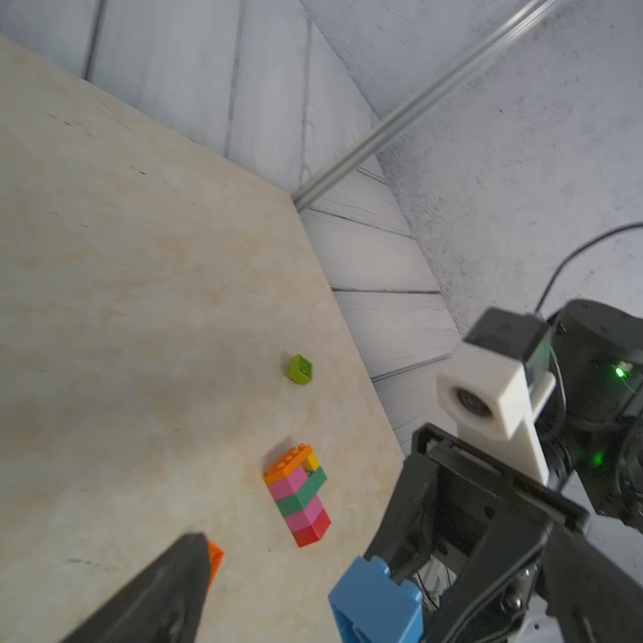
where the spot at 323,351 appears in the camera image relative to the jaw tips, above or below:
above
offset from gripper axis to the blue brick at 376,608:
right 0.002 m and down 0.054 m
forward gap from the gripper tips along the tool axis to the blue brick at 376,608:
0.015 m
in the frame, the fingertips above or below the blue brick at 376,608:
above
